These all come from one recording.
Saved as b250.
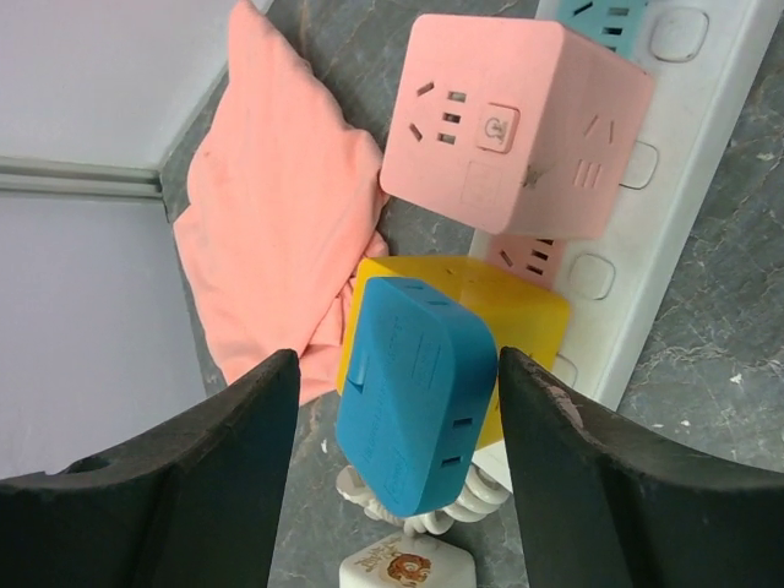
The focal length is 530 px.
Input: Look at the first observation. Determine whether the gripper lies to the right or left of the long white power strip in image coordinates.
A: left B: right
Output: A
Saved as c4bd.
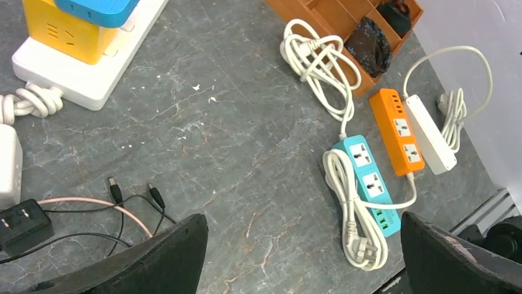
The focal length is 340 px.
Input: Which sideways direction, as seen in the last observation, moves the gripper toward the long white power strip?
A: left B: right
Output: A
